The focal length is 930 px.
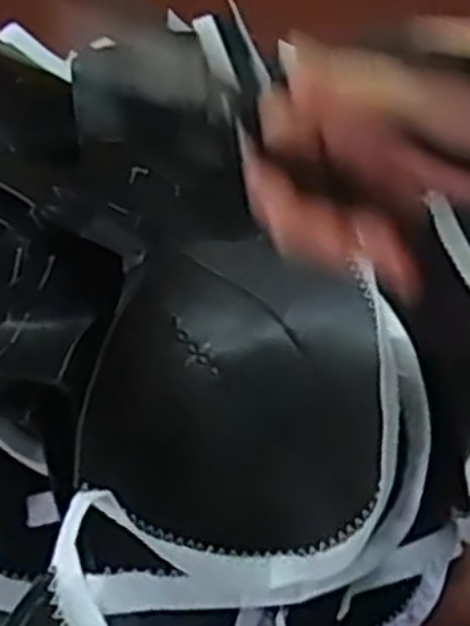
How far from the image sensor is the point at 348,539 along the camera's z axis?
43.7 cm

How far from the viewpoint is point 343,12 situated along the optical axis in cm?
117.9

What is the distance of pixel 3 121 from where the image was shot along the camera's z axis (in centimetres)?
56.3

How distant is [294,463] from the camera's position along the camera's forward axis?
1.468ft

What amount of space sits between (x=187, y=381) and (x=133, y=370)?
0.089 feet

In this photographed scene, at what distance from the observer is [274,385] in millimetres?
460

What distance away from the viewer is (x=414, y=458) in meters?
0.439

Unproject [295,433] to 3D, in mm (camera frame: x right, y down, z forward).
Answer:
(28, 56, 453)

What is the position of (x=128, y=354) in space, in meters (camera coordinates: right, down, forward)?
(-0.053, 0.020, 0.459)

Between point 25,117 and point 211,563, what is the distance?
0.958 ft

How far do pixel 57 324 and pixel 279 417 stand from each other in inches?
4.54

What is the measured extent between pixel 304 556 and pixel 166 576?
6.6 cm

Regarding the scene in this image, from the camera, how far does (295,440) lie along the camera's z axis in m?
0.452

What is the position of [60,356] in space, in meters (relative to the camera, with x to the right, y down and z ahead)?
(-0.083, 0.020, 0.445)

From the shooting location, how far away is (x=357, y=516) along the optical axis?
1.438 feet

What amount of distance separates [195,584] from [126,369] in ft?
0.344

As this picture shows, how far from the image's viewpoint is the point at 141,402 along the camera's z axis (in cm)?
45.4
